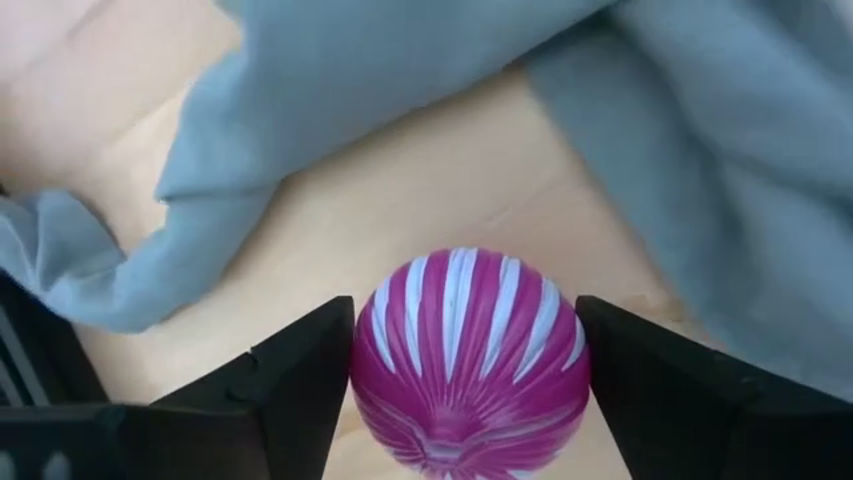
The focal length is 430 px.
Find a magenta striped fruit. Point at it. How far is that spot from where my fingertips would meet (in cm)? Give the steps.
Where the fingertips would meet: at (470, 319), depth ≈ 11.0 cm
Magenta striped fruit: at (472, 358), depth ≈ 7.9 cm
Forward = object depth - fingertip depth = 7.9 - 11.0 = -3.1 cm
Right of the fingertips ≈ -0.2 cm
Down from the fingertips ≈ 0.2 cm
Total distance = sqrt(forward^2 + right^2 + down^2) = sqrt((-3.1)^2 + (-0.2)^2 + 0.2^2) = 3.1 cm
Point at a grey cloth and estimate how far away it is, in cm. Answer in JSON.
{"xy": [695, 87], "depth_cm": 9.8}
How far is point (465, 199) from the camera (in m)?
0.14
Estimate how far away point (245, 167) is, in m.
0.12
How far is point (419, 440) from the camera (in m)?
0.08
